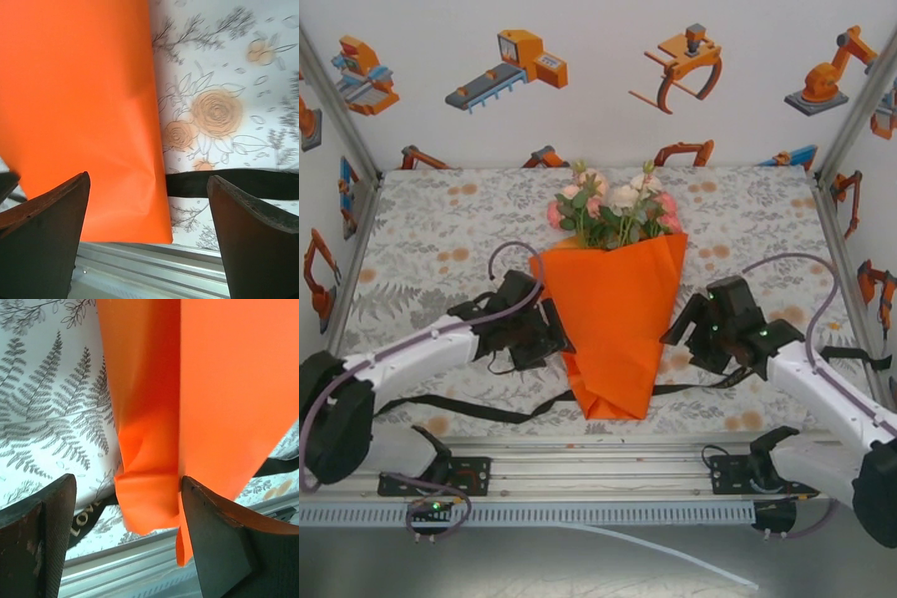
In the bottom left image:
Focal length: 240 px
Query: Give the along-axis distance from the fingertip plane to the ribbon seen at (84,517). [mm]
Result: approx. 10 millimetres
Query: Could you work out how far sideways the hand must move to line up with the ribbon seen at (84,517)? [mm]
Result: left 37 millimetres
